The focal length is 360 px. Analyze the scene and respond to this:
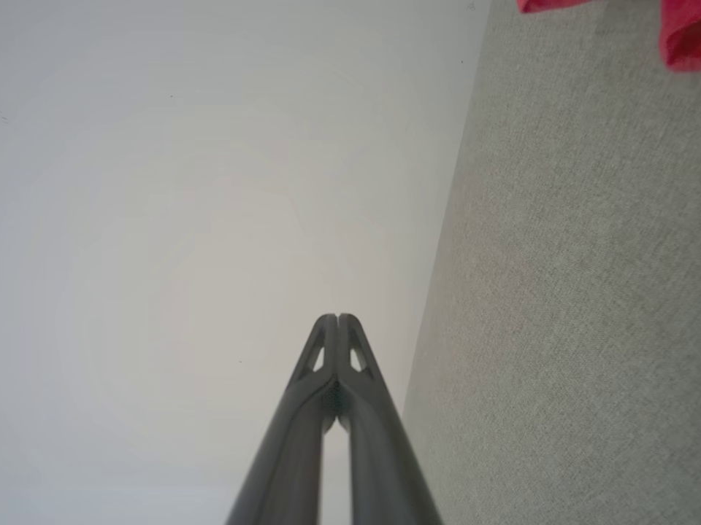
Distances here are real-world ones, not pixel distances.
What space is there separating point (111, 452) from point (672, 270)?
1.07 metres

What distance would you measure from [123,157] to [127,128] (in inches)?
1.71

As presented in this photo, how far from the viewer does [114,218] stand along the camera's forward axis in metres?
0.56

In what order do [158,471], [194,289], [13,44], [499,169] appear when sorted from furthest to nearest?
1. [158,471]
2. [194,289]
3. [13,44]
4. [499,169]

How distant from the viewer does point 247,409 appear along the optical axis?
80.1cm

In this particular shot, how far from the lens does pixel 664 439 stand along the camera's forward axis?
13.8cm

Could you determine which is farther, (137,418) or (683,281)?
(137,418)

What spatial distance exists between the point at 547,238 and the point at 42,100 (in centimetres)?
63.3

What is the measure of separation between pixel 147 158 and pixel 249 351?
40.3cm

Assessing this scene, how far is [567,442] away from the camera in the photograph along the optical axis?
19.0cm

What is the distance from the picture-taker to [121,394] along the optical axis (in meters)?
0.74

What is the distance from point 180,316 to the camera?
663 mm

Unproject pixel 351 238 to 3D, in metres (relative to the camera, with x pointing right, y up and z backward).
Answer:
(0.002, 0.043, -0.630)

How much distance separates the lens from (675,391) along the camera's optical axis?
0.441ft

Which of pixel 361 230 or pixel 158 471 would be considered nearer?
pixel 361 230

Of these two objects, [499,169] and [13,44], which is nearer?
[499,169]

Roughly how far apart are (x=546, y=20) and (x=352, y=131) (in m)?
0.35

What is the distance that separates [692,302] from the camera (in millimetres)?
128

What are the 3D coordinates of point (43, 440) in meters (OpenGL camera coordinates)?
(-0.709, -0.412, -0.784)

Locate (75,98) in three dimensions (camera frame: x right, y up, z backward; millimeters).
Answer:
(-380, 229, -473)

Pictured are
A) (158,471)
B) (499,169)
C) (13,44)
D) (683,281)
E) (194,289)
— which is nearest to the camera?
(683,281)

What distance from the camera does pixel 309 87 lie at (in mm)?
511

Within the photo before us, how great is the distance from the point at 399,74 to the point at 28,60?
1.650 feet
